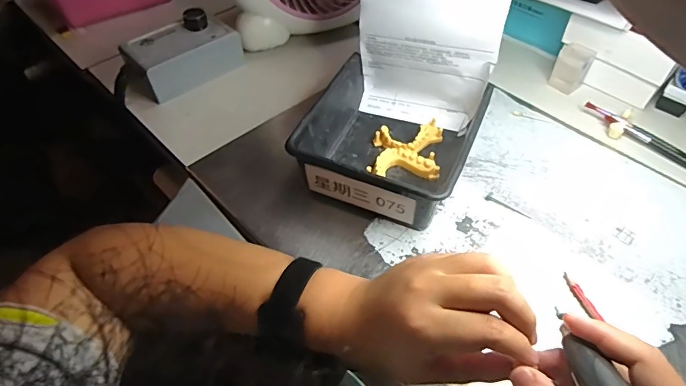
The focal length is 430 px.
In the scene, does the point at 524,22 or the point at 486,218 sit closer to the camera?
the point at 486,218

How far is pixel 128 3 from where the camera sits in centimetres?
71.6

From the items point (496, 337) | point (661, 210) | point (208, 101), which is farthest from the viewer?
point (208, 101)

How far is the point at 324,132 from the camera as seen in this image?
46.9 centimetres

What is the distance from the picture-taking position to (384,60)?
0.50 meters

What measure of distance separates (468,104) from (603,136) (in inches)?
6.92

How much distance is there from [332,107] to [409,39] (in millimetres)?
110

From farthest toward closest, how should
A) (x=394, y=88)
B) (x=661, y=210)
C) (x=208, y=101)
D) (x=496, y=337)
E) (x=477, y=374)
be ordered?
(x=208, y=101), (x=394, y=88), (x=661, y=210), (x=477, y=374), (x=496, y=337)

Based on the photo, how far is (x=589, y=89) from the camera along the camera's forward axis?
1.870ft

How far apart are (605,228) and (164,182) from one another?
0.54 m

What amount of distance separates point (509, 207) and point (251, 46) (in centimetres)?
41.0

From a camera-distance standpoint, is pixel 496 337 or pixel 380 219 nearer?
pixel 496 337

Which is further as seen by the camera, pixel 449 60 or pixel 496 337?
pixel 449 60

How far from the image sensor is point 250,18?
0.60 metres

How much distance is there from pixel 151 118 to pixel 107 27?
262mm

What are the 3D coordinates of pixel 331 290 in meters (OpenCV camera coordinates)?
(-0.008, 0.072, 0.317)

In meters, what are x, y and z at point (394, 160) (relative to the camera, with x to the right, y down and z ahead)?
(0.055, -0.034, 0.468)

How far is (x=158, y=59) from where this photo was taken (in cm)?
55.1

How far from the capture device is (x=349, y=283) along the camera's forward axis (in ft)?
1.04

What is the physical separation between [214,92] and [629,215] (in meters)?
0.52

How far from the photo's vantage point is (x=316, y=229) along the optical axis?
432 millimetres

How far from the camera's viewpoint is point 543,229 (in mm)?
423

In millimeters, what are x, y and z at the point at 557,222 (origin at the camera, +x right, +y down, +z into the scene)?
(215, 30, 427)
